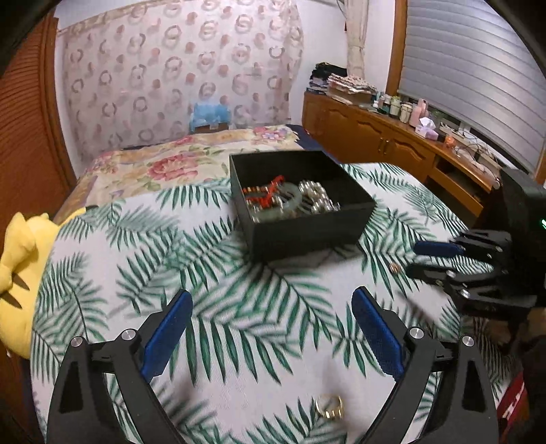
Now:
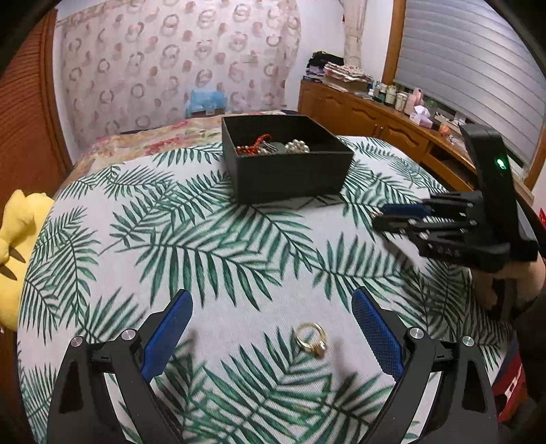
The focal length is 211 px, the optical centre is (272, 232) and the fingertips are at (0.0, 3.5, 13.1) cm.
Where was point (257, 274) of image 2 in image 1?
[277, 347]
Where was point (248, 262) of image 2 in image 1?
[268, 334]
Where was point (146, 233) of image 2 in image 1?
[155, 297]
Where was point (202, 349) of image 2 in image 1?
[228, 421]
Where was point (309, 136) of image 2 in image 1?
[324, 173]
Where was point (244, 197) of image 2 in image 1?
[258, 256]
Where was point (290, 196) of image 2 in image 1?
[308, 250]
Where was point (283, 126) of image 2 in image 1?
[296, 163]
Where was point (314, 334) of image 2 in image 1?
[332, 402]
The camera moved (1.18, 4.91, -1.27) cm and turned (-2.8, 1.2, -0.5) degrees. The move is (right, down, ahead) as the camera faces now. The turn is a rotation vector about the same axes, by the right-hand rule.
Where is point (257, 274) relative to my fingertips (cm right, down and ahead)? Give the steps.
In image 1: (277, 347)
Lens distortion: too large to triangulate
Depth by eye: about 16.3 cm
Right of the camera = (x - centre x) * depth / focal length = (257 - 272) * 16.3 / 211 = -1.2 cm
Down from the camera = (y - centre y) * depth / focal length = (274 - 232) * 16.3 / 211 = 3.2 cm
Offset = (right, down, depth) - fingertips = (-1.2, 3.2, 16.3) - (0.0, 3.5, 13.1) = (-1.2, -0.3, 3.2) cm
If I closed now, would that point be between the fingertips? no
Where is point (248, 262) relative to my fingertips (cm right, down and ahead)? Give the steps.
In image 1: (268, 334)
Lens distortion: too large to triangulate
Depth by eye: about 17.0 cm
Right of the camera = (x - centre x) * depth / focal length = (248 - 272) * 17.0 / 211 = -1.9 cm
Down from the camera = (y - centre y) * depth / focal length = (262 - 232) * 17.0 / 211 = 2.4 cm
Offset = (right, down, depth) - fingertips = (-1.9, 2.4, 17.0) - (0.0, 3.5, 13.1) = (-1.9, -1.1, 3.9) cm
If I closed now, would that point be between the fingertips? no
